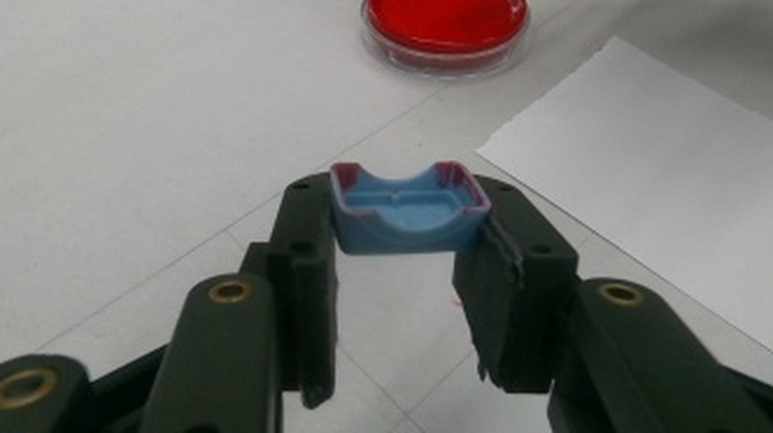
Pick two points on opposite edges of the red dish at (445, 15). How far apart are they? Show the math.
Real size: about 7.1 cm
Opposite edges: (371, 27), (525, 27)
Apparent size = 525 - 371 = 154 px
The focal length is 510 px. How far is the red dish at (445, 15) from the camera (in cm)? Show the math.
Distance = focal length * real size / apparent size = 510 * 7.1 / 154 = 23.5 cm
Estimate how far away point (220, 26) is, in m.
0.256
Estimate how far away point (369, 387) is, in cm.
14.9
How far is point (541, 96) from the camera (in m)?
0.222
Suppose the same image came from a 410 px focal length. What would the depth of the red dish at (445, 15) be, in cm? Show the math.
Distance = focal length * real size / apparent size = 410 * 7.1 / 154 = 18.9 cm
